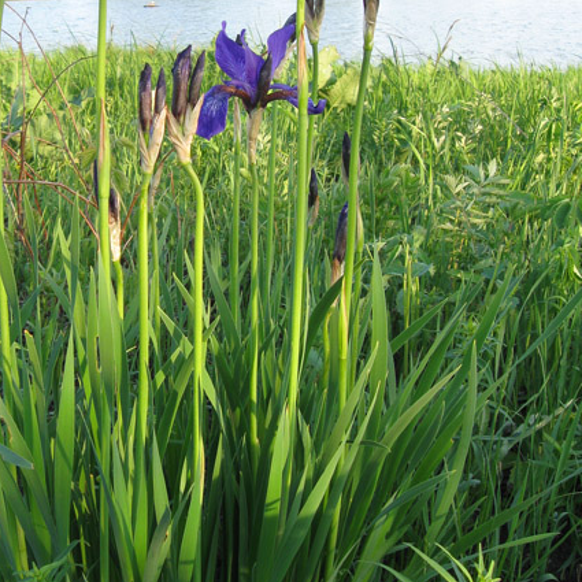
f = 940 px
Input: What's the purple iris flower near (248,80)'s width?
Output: Approximately 7.7 cm
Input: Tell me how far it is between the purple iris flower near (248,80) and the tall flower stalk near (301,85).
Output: Approximately 8.4 cm
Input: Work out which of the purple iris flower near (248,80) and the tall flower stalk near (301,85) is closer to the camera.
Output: The tall flower stalk
